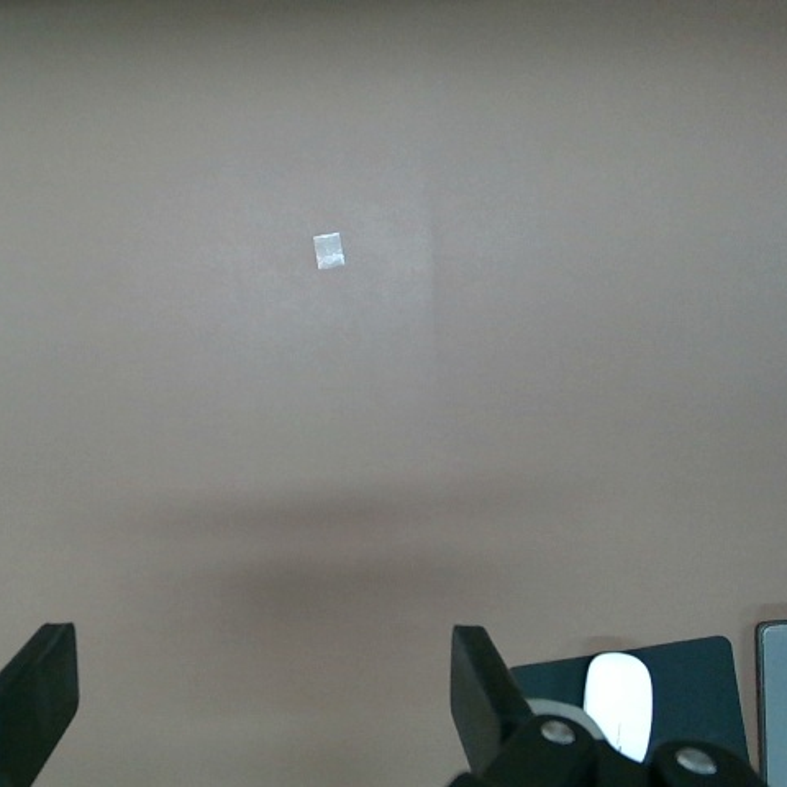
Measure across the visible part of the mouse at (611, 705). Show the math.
Real span ≈ 6.0 cm
Edge pixels: (585, 704), (652, 708)
Span in the image = √((652 - 585)² + (708 - 704)²) = 67 px
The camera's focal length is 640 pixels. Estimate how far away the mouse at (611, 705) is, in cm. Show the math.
Depth = focal length × real span / span in the image = 640 × 6.0 / 67 = 57.3 cm
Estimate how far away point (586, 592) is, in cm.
57.8
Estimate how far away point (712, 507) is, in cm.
56.6
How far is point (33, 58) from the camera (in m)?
0.571
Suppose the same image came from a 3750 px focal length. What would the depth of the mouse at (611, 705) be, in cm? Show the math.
Depth = focal length × real span / span in the image = 3750 × 6.0 / 67 = 335.8 cm
